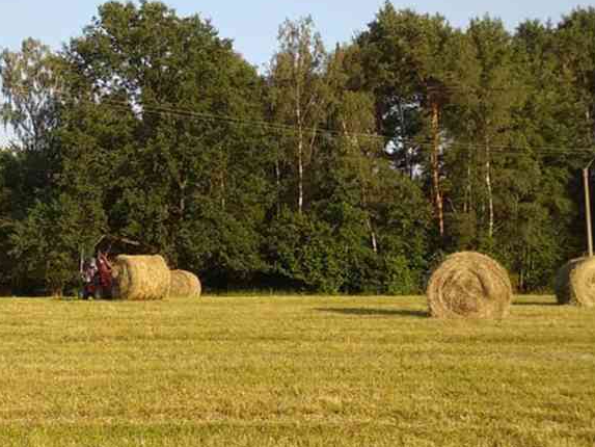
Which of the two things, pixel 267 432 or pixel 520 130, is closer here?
pixel 267 432

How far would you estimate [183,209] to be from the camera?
44.3 m

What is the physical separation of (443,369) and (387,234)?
113 ft

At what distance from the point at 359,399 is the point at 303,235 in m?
36.6

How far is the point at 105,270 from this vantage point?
29928 mm

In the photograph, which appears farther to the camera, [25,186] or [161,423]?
[25,186]

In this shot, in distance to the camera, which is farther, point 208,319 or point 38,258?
point 38,258

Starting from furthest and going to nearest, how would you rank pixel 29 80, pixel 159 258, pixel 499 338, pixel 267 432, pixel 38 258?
1. pixel 29 80
2. pixel 38 258
3. pixel 159 258
4. pixel 499 338
5. pixel 267 432

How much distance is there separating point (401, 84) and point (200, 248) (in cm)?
1556

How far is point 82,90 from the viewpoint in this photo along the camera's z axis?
4620 centimetres

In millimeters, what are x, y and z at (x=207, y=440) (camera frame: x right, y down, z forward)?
(-675, 1626, 6800)

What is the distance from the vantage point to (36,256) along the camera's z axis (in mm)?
43555

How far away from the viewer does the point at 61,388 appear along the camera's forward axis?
946 cm

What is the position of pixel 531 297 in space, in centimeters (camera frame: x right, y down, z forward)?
(833, 268, 3387)

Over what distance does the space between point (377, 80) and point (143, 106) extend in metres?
13.4

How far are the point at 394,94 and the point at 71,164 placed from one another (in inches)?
733

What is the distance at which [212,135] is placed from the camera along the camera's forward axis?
146 feet

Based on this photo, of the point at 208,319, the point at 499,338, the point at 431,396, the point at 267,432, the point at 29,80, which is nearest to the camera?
the point at 267,432

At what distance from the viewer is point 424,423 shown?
7636 mm

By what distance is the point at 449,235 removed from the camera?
46152mm

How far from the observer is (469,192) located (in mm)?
46158

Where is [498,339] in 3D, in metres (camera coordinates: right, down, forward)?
(3.21, 1.86, 15.08)

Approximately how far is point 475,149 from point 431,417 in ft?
129
